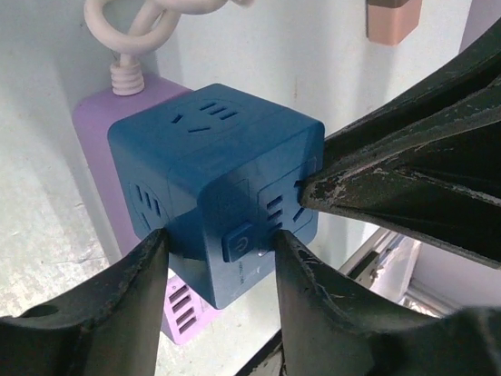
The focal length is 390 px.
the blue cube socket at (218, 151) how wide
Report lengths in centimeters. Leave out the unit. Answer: 8.1
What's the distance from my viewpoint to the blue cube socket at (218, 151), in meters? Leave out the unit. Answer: 0.127
